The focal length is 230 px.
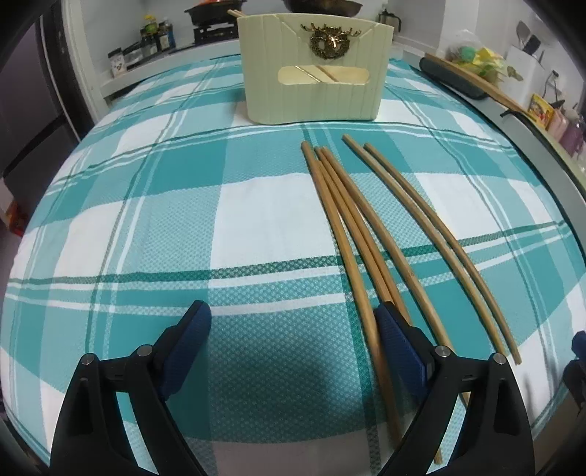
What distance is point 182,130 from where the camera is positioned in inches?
8.87

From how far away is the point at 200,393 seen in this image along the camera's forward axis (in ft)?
0.293

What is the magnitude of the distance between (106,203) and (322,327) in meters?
0.220

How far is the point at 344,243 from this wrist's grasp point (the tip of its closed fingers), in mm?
47

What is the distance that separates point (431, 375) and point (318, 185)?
0.139 metres

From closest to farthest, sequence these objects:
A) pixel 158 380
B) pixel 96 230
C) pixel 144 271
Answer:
pixel 158 380 → pixel 144 271 → pixel 96 230

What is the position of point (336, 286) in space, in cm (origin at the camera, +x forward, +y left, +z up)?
(12.2, -2.5, -2.4)

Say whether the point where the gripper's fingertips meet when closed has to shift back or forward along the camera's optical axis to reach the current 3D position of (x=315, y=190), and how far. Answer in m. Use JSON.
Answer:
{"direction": "forward", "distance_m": 0.031}

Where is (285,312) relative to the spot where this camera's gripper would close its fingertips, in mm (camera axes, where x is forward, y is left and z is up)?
(-17, 3, -2)

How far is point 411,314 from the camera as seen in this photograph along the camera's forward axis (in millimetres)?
111

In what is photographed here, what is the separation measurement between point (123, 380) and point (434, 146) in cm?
31.9

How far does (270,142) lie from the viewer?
0.197 meters

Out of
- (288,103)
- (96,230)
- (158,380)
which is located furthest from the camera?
(288,103)

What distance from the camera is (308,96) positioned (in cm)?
19.5

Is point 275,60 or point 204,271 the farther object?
point 275,60

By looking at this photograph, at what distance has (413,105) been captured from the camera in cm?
27.3

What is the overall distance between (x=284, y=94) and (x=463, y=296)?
230mm

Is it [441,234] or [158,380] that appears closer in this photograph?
[158,380]

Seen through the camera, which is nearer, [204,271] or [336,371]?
[336,371]

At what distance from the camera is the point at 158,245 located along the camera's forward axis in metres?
0.137

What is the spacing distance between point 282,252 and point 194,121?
21.9cm

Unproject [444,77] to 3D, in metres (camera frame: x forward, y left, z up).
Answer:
(0.358, -0.390, 0.420)

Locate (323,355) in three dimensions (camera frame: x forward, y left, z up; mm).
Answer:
(101, -16, -56)

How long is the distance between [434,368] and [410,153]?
202 millimetres

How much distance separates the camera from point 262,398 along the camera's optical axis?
0.293 ft

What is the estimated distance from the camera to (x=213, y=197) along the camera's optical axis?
16.0cm

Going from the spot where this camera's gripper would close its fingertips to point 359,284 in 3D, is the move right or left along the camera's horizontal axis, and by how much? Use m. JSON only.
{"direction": "right", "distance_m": 0.038}
